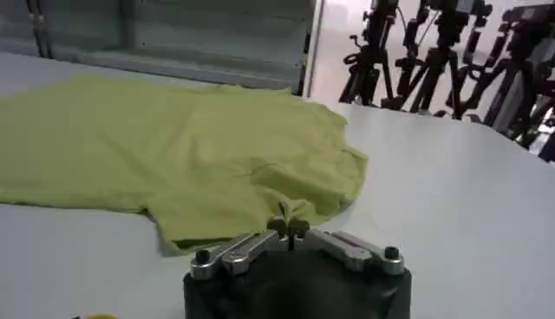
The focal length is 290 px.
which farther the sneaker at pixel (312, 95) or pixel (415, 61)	not in view
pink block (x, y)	not found
pixel of the shirt	(174, 146)
which farther pixel (381, 206) or pixel (435, 101)	pixel (435, 101)
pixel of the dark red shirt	no dark red shirt in this image
